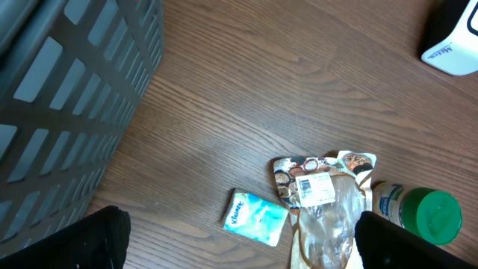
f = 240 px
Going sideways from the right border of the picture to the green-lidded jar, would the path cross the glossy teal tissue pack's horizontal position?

No

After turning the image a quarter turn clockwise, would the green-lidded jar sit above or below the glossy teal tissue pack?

Below

